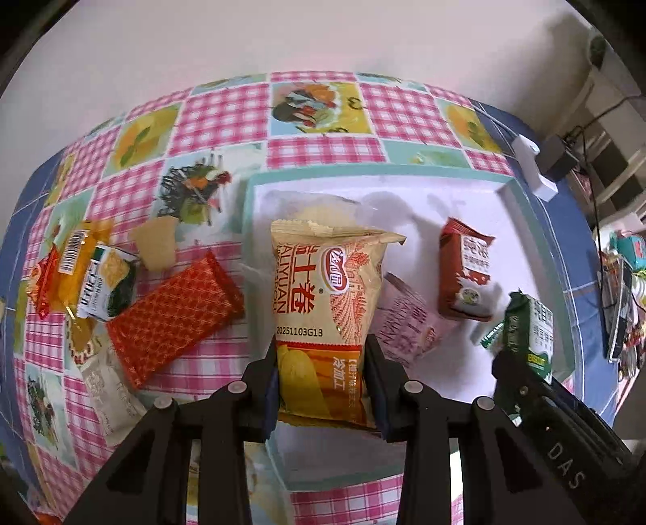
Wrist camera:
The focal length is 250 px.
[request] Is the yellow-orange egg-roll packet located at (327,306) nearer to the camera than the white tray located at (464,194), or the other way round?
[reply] the yellow-orange egg-roll packet
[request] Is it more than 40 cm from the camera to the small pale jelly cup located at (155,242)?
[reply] nope
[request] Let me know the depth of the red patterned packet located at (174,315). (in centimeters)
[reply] 15.7 cm
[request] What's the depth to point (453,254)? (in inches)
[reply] 6.8 in
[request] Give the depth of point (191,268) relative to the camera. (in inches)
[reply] 6.6 in
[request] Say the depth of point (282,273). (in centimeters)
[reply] 9.3 cm
